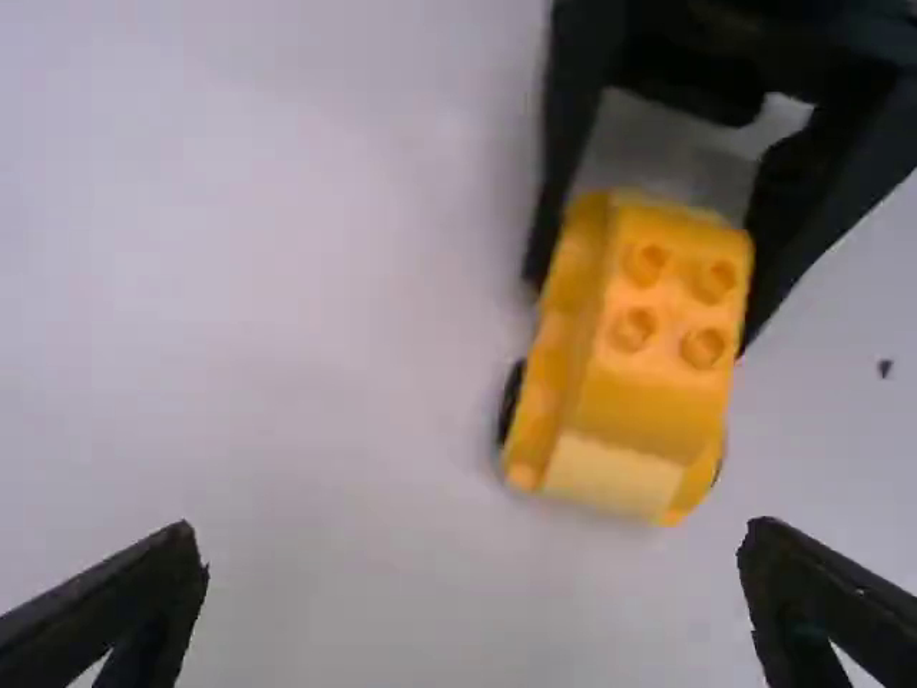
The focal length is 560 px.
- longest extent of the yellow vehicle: 8.4 cm.
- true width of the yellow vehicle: 5.0 cm.
